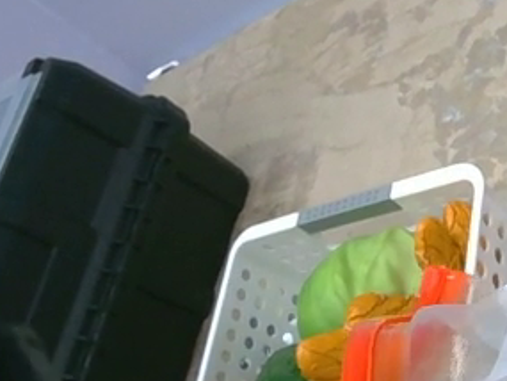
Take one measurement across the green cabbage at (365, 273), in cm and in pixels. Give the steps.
Actual size ≈ 7.1 cm
Endpoints: (299, 304), (413, 252)
Size in pixels = √((413 − 299)² + (304 − 252)²) = 125 px
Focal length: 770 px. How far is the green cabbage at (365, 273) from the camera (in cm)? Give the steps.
Depth = focal length × actual size ÷ size in pixels = 770 × 7.1 ÷ 125 = 43.7 cm
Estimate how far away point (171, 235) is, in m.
0.652
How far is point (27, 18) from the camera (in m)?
0.943
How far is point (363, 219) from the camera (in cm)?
47.0
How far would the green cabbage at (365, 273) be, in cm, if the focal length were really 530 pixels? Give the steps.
Depth = focal length × actual size ÷ size in pixels = 530 × 7.1 ÷ 125 = 30.1 cm
